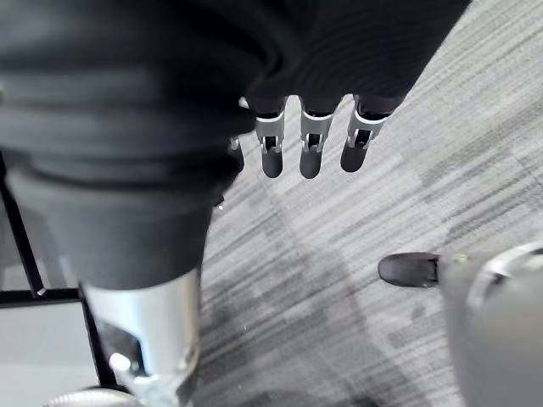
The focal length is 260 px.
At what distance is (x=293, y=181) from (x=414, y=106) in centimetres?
31.9

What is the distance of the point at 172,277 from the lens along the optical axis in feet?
0.268

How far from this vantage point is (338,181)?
620 millimetres

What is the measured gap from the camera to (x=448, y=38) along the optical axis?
1.923 ft

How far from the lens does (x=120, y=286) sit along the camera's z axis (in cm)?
7.7

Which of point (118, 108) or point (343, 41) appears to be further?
point (343, 41)

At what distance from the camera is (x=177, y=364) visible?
0.337 ft

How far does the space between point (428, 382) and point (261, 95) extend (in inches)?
24.84

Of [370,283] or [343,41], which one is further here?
[370,283]

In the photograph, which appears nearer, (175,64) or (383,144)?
(175,64)

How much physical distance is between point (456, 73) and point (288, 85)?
2.303ft

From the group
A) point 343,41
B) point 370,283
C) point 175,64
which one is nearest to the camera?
point 175,64

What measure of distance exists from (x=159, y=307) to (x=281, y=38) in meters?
0.086

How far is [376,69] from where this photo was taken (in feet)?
0.250

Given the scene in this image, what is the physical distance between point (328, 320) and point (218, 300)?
0.288 metres

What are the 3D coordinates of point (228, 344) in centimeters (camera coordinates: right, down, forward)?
(-9.1, 33.5, 65.0)

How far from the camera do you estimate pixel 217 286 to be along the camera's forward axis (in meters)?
0.687

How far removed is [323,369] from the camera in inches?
21.67

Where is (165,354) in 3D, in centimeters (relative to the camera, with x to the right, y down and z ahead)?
(-3.7, 5.4, 9.7)

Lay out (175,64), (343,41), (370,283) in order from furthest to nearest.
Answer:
(370,283)
(343,41)
(175,64)

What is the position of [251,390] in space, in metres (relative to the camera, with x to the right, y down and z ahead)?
(-0.031, 0.424, 0.611)

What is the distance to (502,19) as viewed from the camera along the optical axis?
551mm

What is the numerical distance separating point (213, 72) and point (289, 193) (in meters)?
0.612
